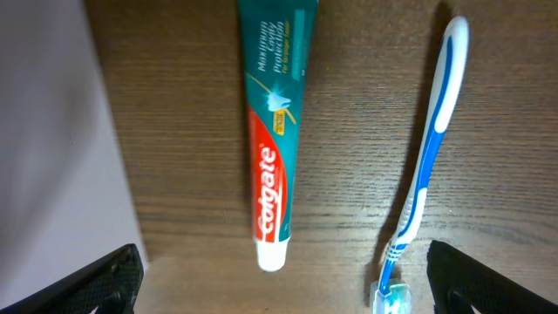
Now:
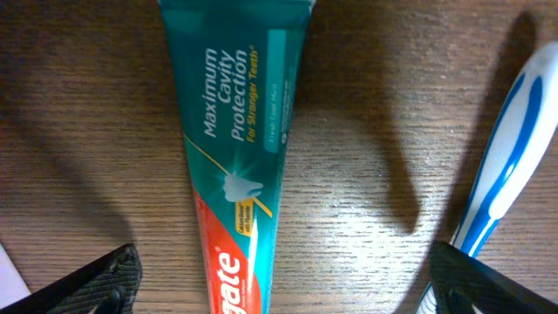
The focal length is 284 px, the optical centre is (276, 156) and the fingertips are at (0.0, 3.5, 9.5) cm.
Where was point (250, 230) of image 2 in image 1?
[282, 131]
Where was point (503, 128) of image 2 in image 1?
[437, 73]
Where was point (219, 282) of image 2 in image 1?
[260, 170]
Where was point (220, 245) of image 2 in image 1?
[263, 142]
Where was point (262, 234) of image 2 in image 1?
[290, 135]
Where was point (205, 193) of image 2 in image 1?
[255, 107]
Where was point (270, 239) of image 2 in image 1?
[295, 140]
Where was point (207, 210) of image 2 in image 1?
[257, 118]
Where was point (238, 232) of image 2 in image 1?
[275, 132]
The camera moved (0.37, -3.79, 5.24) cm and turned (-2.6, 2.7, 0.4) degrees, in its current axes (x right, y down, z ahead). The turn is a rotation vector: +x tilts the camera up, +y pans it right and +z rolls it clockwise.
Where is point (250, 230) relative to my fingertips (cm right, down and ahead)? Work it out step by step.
Match in image 1: (282, 131)
Lens distortion: small
Without the rotation = (282, 131) rotated by (2.6, -2.7, -0.4) degrees = (268, 118)
Shift in y = 118 - 230 = -112 px
Pixels from centre = 118 - 156 = -38 px
Depth = (focal length × move down - pixels from centre × move ahead) / shift = (284 × (-3.79) - (-38) × 5.24) / (-112) = (-1076.36 - (-199.12)) / (-112) = -877.24 / (-112) = 7.8 cm
Right of the camera = (x - centre x) × depth / focal length = (250 - 276) × 7.8 / 284 = -0.7 cm
Down from the camera = (y - centre y) × depth / focal length = (230 - 156) × 7.8 / 284 = 2.0 cm
From the fingertips = (right, down, depth) - fingertips = (-0.7, 2.0, 7.8) - (0.0, 3.5, 9.5) = (-0.7, -1.5, -1.7) cm
If I closed now, would that point be between the fingertips? no
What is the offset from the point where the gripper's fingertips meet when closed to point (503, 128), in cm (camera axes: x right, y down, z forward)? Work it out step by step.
Match in image 1: (437, 73)
Lens distortion: small
Without the rotation = (437, 73) rotated by (2.6, -2.7, -0.4) degrees = (421, 60)
Shift in x = 421 - 503 = -82 px
Pixels from centre = 421 - 276 = 145 px
Depth = (focal length × move right - pixels from centre × move ahead) / shift = (284 × 0.37 - 145 × 5.24) / (-82) = (105.08 - 759.8) / (-82) = -654.72 / (-82) = 8.0 cm
Right of the camera = (x - centre x) × depth / focal length = (503 - 276) × 8.0 / 284 = 6.4 cm
Down from the camera = (y - centre y) × depth / focal length = (128 - 156) × 8.0 / 284 = -0.8 cm
From the fingertips = (right, down, depth) - fingertips = (6.4, -0.8, 8.0) - (0.0, 3.5, 9.5) = (6.4, -4.3, -1.5) cm
If I closed now, would that point be between the fingertips? no
